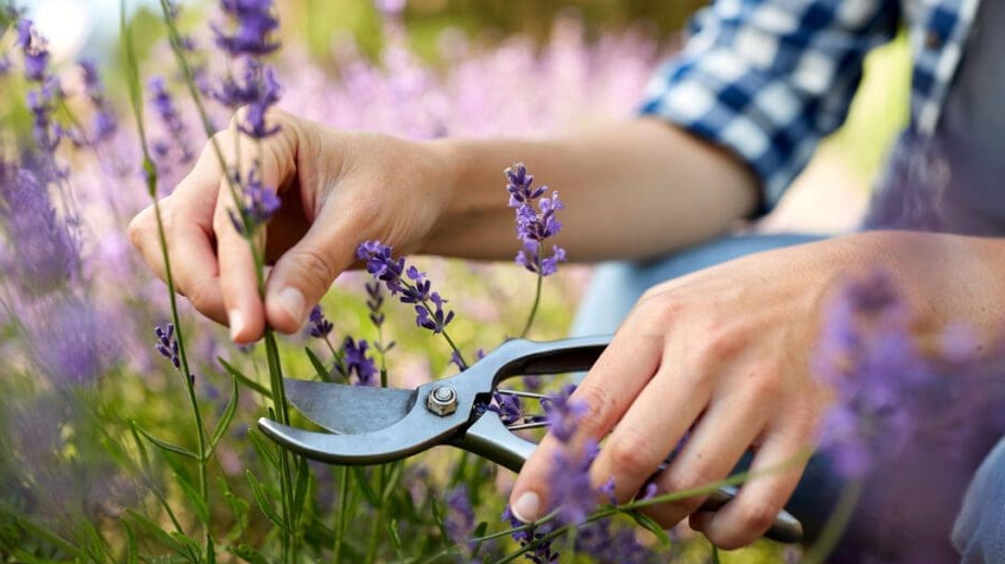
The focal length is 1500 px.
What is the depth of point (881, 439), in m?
0.434
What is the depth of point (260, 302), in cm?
49.2
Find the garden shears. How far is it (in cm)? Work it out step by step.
Position in the image: (446, 415)
Edge pixels: (259, 420), (798, 523)
Span in the image = √((798 − 259)² + (523 − 420)²) = 549 px
Actual span ≈ 20.0 cm
Distance = focal length × actual span / span in the image = 1500 × 20.0 / 549 = 54.6 cm
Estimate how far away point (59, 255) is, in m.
0.620
